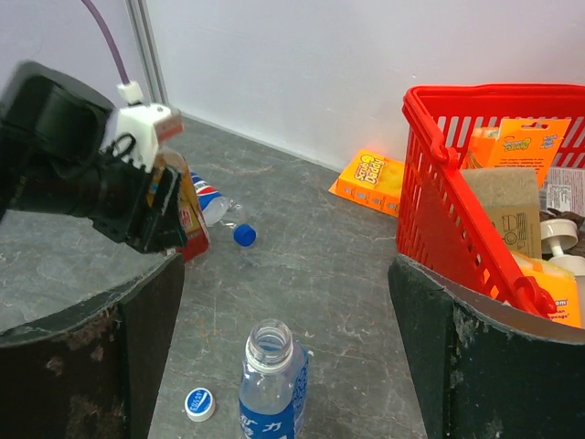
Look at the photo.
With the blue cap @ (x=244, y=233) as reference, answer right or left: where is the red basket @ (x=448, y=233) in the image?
right

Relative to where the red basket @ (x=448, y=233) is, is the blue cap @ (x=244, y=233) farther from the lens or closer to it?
farther

